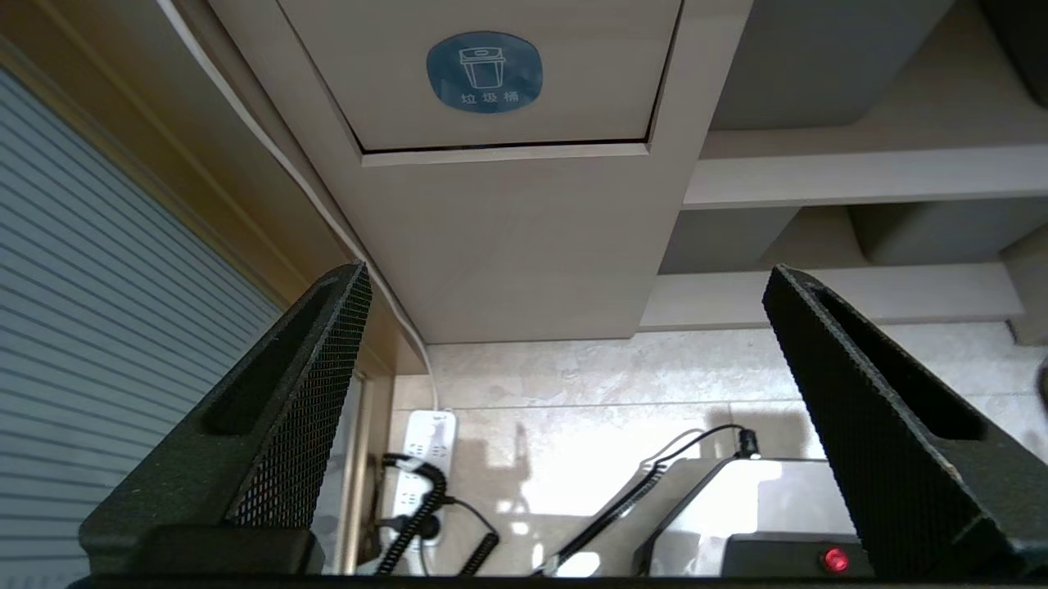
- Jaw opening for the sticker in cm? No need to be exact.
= 10
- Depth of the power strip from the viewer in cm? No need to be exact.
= 96
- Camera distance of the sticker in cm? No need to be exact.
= 44
